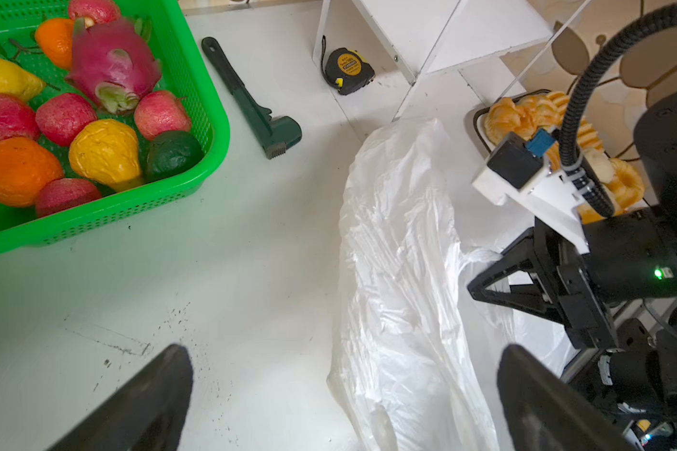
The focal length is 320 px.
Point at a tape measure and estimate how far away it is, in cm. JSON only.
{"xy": [349, 73], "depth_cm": 52.3}
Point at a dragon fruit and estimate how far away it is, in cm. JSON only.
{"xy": [115, 73], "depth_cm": 36.0}
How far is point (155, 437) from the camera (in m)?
0.080
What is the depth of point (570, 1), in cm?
62.9
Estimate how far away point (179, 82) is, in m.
0.420
